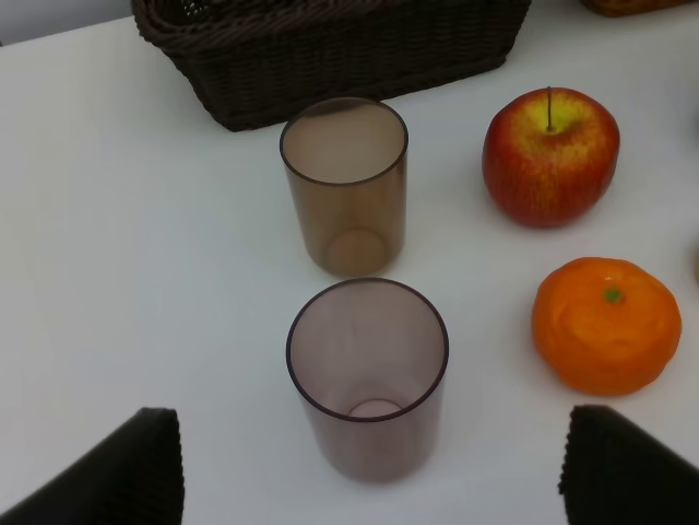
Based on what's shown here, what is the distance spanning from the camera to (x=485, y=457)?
1.212 ft

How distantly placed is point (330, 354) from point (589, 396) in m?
0.16

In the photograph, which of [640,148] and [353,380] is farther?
[640,148]

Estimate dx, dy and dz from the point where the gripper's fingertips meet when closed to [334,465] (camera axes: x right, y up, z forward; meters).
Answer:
(-0.015, -0.076, 0.232)

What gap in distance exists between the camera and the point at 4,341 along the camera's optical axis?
0.40 meters

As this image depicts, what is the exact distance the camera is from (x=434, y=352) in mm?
316

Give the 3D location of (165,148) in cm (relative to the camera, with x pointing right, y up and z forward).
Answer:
(-14.4, 9.0, 50.6)

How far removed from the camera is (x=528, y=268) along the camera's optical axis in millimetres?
442

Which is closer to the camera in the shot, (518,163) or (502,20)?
(518,163)

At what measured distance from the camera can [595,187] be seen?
41.9cm

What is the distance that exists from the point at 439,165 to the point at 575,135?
11.7 cm

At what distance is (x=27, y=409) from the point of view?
379mm

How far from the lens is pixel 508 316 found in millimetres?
420

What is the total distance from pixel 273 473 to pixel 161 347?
0.346ft

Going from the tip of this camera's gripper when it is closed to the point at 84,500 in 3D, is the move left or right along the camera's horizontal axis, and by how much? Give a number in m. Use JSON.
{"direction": "left", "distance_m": 0.039}

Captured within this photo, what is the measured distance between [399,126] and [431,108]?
0.17 meters

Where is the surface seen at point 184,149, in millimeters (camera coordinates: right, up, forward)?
(-131, 89, 506)

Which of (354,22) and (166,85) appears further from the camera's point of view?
(166,85)

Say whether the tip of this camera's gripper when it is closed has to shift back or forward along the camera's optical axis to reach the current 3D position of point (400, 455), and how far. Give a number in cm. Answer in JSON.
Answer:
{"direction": "forward", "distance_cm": 20.2}

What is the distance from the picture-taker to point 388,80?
1.720 ft

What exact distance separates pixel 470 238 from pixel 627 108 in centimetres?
18.3

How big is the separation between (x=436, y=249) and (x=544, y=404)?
124mm

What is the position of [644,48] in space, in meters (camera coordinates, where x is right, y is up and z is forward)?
(0.245, 0.184, 0.567)

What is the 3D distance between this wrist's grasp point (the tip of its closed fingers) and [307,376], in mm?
190

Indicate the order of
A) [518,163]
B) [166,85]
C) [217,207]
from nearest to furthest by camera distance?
1. [518,163]
2. [217,207]
3. [166,85]

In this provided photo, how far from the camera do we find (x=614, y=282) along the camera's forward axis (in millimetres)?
362

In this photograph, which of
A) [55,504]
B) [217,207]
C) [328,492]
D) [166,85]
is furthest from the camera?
[166,85]
